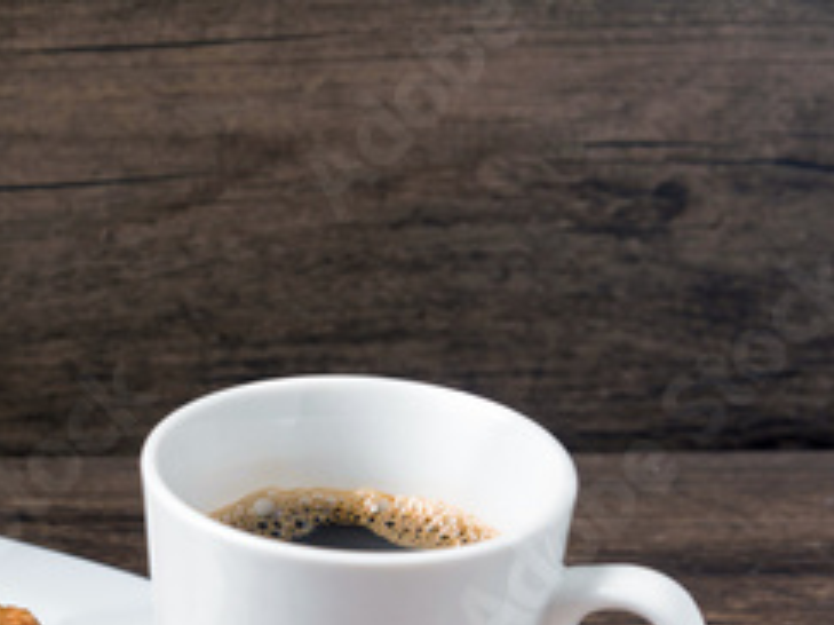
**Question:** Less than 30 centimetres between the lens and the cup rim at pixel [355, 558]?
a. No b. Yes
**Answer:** a

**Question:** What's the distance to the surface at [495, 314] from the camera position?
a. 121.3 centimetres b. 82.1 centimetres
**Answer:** b

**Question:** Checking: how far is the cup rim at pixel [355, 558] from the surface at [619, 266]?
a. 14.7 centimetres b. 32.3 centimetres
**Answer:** b

